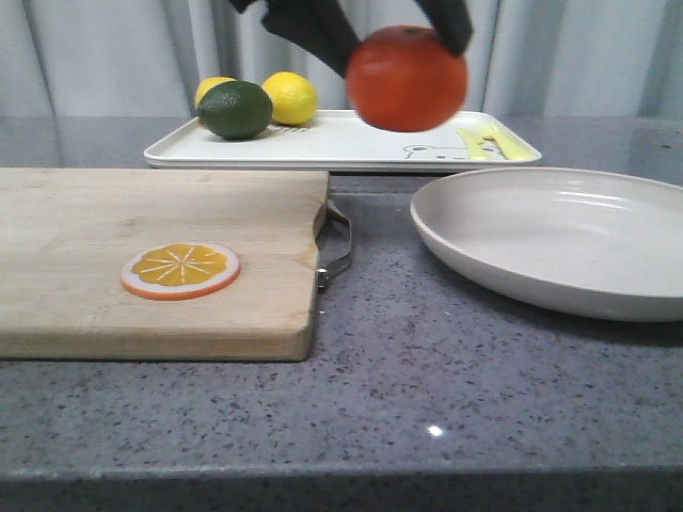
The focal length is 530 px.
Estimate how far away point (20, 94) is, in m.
0.734
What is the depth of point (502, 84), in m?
0.746
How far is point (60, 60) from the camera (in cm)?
74.4
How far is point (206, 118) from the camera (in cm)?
57.1
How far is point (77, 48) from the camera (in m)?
0.739
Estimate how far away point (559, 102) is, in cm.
80.7
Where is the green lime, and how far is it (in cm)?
(228, 110), 56.5 cm
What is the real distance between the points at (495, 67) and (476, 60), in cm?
3.1
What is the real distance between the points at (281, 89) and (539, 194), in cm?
37.0
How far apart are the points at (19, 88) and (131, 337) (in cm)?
67.8
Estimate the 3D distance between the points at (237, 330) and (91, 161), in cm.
69.5
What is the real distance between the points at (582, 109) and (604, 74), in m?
0.055
